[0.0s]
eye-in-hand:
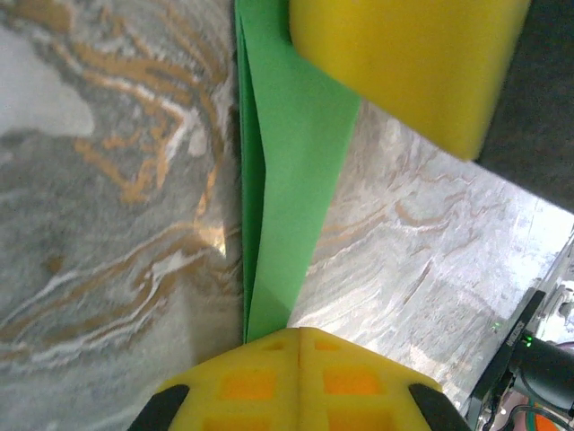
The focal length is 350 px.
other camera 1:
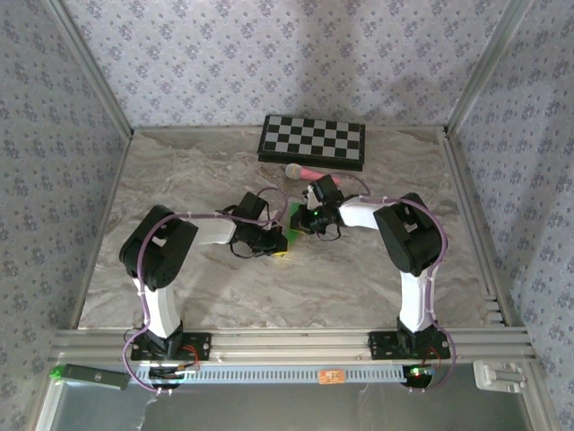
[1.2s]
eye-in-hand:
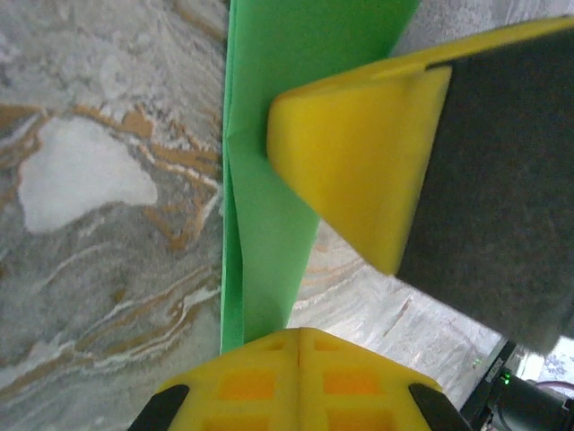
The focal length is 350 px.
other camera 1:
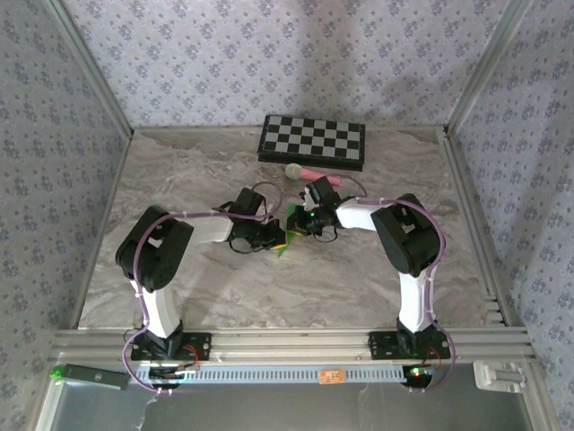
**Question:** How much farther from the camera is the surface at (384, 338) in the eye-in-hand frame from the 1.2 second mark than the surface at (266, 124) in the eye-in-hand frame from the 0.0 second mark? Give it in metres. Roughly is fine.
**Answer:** 0.10 metres

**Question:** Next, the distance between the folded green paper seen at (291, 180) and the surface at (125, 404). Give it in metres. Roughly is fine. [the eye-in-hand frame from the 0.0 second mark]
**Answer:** 0.05 metres

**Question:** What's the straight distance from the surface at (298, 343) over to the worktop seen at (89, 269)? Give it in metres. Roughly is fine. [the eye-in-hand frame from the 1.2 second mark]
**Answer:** 0.05 metres

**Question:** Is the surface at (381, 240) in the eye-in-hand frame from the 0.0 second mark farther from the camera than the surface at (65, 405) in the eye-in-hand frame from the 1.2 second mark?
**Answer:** yep

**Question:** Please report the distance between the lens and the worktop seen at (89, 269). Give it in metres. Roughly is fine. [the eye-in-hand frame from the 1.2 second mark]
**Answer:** 0.06 metres

